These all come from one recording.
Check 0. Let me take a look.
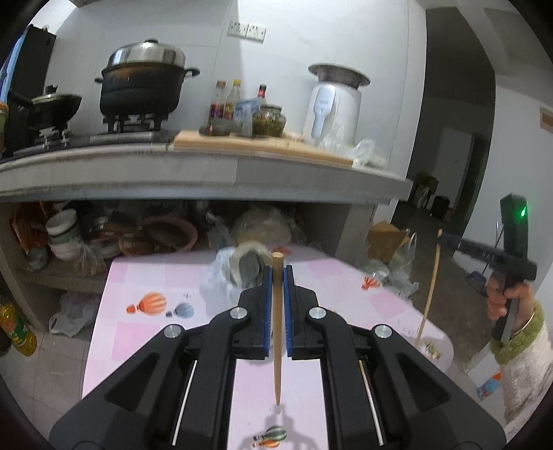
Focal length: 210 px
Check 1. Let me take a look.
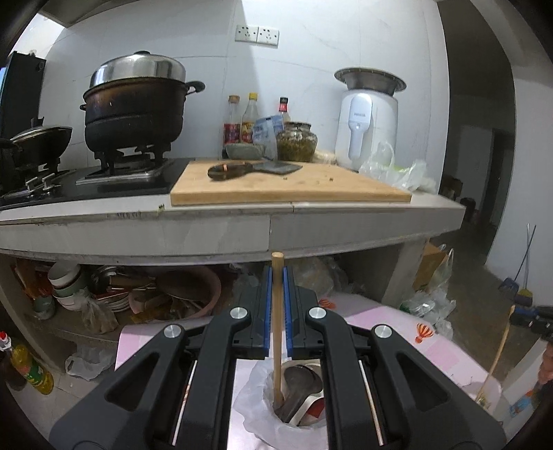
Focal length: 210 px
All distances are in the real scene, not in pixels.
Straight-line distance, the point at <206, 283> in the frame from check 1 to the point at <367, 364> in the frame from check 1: 0.597 m.
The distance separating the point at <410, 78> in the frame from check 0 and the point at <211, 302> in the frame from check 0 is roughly 1.735 m.
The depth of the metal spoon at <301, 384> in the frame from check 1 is 0.194 m.
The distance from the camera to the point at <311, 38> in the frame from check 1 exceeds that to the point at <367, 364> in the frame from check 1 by 0.590 m.
